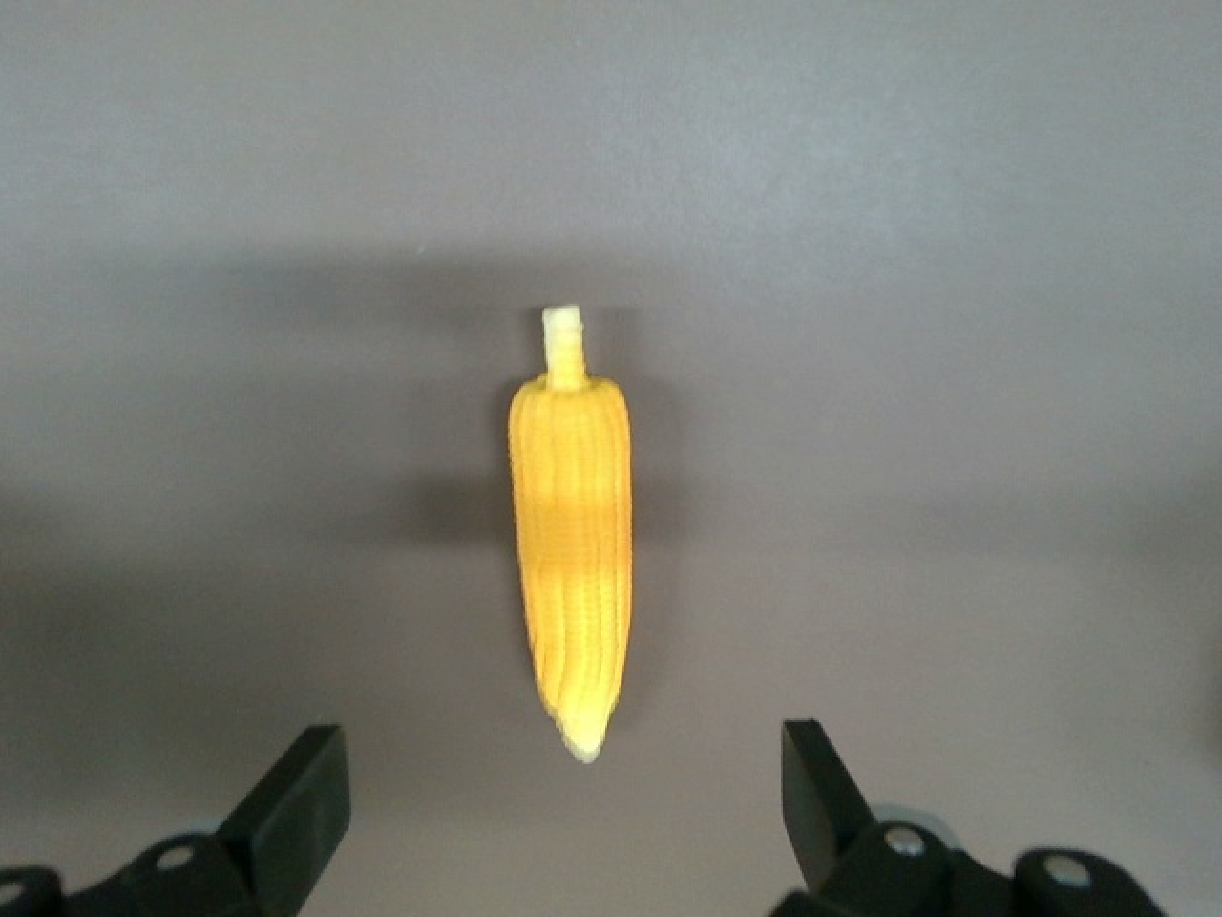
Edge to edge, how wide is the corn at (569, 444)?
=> About 4.6 centimeters.
